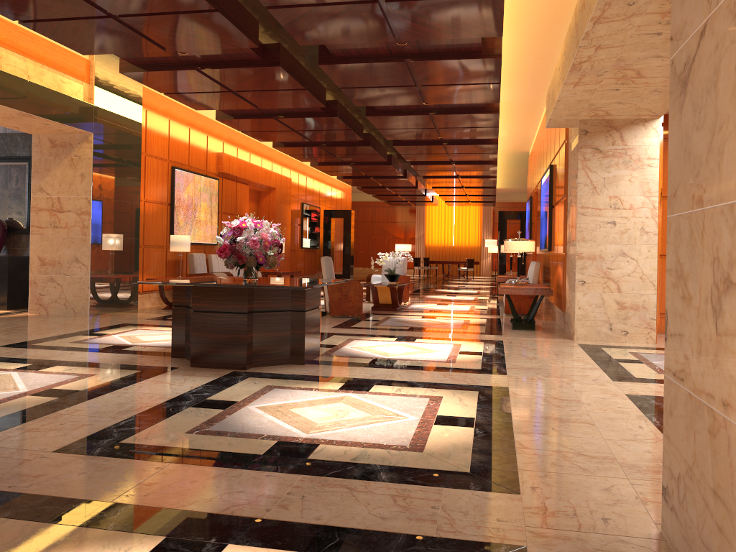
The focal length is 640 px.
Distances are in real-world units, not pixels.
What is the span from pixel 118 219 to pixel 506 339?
20.9 ft

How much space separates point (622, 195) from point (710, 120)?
20.3 ft

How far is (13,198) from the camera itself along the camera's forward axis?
35.9ft

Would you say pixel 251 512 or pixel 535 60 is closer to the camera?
pixel 251 512

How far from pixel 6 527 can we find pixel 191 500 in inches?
26.2

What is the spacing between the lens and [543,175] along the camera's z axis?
42.5ft

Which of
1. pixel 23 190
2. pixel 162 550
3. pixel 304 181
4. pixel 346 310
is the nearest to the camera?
pixel 162 550

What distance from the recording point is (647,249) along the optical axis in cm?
771

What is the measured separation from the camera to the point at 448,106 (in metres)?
10.0

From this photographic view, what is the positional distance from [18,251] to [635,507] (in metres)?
11.0

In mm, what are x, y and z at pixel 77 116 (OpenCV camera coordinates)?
(-4169, -1922, 9155)

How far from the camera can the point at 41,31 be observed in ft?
21.8

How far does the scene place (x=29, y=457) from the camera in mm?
3113

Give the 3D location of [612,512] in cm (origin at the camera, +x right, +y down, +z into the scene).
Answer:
(99, 106, 259)

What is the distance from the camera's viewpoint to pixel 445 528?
2.40 meters

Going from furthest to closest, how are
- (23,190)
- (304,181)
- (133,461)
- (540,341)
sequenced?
(304,181) > (23,190) > (540,341) > (133,461)

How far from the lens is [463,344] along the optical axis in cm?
733

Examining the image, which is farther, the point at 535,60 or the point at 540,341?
the point at 535,60

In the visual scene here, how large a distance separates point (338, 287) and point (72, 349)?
4.39m

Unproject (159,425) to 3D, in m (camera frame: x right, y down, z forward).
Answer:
(-1.22, 1.02, 3.73)

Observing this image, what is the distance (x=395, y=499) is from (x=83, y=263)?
818 centimetres

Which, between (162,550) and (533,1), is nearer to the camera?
(162,550)

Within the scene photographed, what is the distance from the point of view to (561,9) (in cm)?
810
